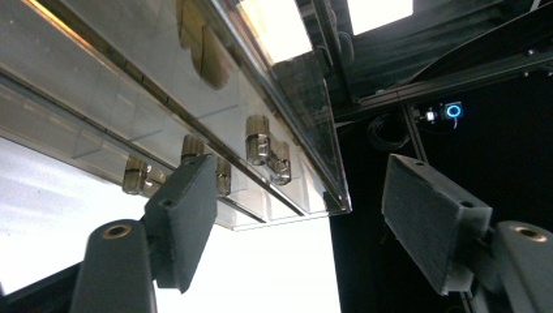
### Please tell me the depth of the spot at pixel 448,91 as seen from the camera.
Options: 65.1 cm | 134.5 cm
134.5 cm

### Please tell me the depth of the spot at pixel 178,159 as seen from the camera.
Options: 12.2 cm | 26.2 cm | 56.1 cm
12.2 cm

### Please tell me the depth of the box at 196,84 as seen from the camera.
Options: 43.7 cm | 19.9 cm | 96.0 cm | 9.0 cm
9.0 cm

### Please tell me the depth of the spot at pixel 515,115 as seen from the camera.
Options: 125.0 cm | 223.5 cm | 399.3 cm
125.0 cm

### Please tell me the depth of the spot at pixel 412,232 as seen from the camera.
Options: 21.9 cm | 5.5 cm | 8.7 cm | 13.8 cm
8.7 cm

### Please tell me the depth of the spot at pixel 254,283 as seen from the camera.
Options: 55.9 cm | 27.6 cm
27.6 cm

